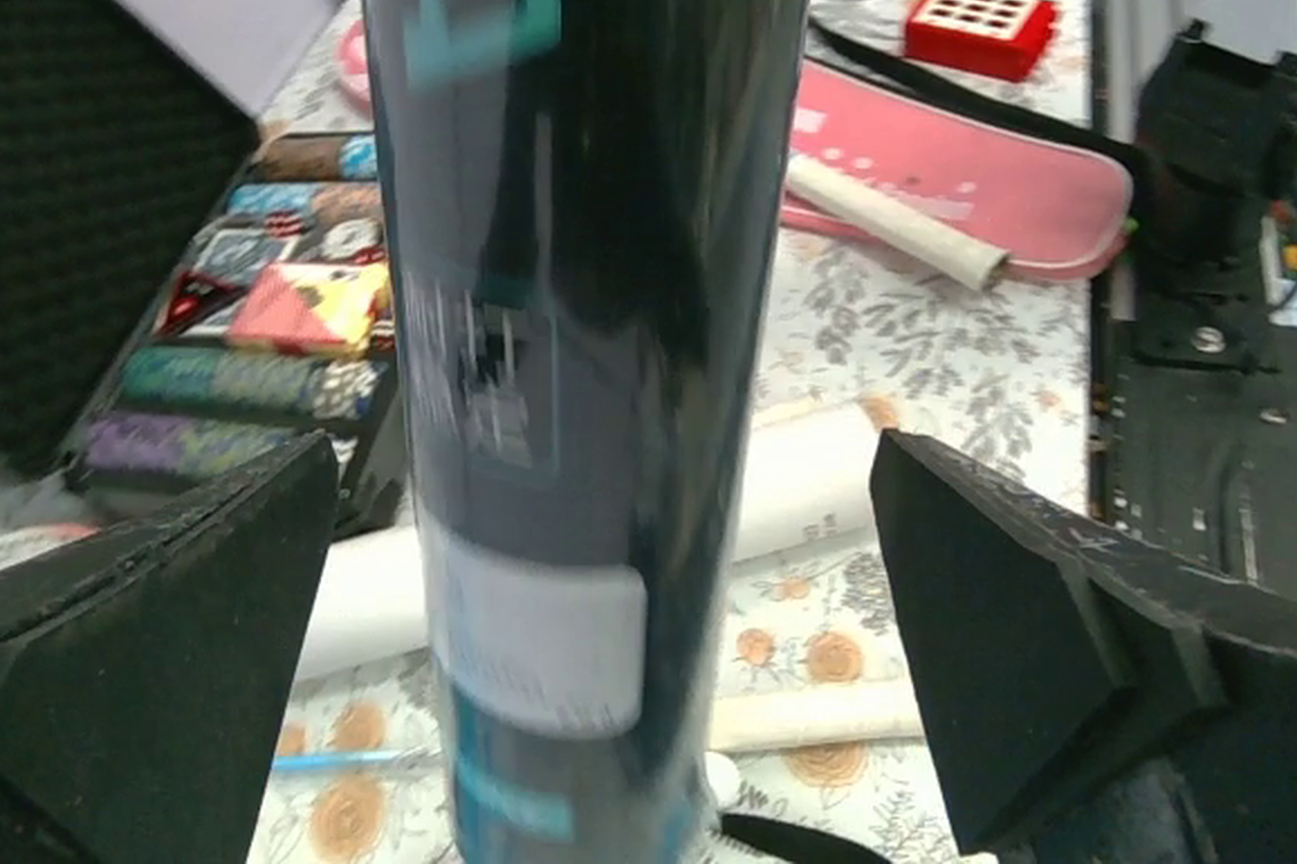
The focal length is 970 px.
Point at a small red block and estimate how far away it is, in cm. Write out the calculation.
Location: (979, 25)
Endpoints: (906, 14), (1047, 44)
Apparent span = √((1047 − 906)² + (44 − 14)²) = 144 px
Actual span ≈ 10.5 cm
Distance from the camera = focal length × actual span / apparent span = 970 × 10.5 / 144 = 70.7 cm
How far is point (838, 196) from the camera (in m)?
0.640
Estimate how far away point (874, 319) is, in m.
0.608
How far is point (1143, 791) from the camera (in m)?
0.074
